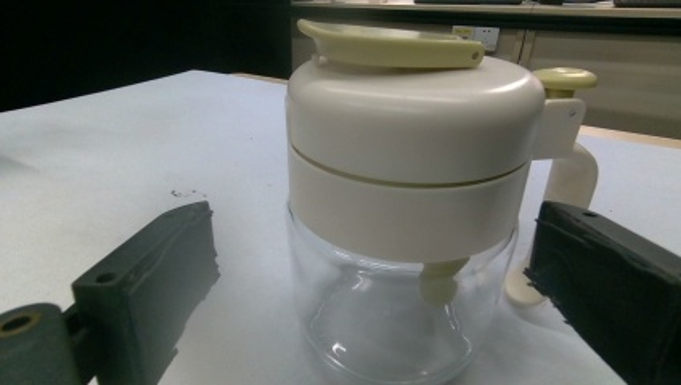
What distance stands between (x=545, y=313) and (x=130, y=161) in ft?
1.099

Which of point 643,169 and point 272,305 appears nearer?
point 272,305

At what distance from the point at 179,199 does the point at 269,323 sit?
0.139 metres

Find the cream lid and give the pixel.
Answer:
(413, 113)

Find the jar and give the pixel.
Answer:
[405, 199]

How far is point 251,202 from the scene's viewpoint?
25.3 centimetres

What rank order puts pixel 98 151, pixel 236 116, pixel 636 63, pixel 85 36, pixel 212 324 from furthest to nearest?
pixel 636 63 > pixel 85 36 > pixel 236 116 > pixel 98 151 > pixel 212 324

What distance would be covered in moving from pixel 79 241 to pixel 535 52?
148.3cm

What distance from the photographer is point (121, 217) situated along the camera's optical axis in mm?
238

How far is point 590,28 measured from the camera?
45.73 inches

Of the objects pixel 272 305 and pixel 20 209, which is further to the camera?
pixel 20 209

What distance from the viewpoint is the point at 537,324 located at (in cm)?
16.0

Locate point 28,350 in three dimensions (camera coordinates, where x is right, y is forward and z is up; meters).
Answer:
(-0.040, 0.045, -0.020)

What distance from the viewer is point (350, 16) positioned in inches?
54.59

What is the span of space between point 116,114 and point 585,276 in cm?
49.6

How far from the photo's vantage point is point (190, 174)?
29.1 centimetres

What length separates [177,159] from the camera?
0.316 meters

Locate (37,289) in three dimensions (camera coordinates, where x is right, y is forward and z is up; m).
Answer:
(-0.157, 0.180, -0.050)

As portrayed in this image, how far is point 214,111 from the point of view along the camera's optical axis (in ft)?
1.440
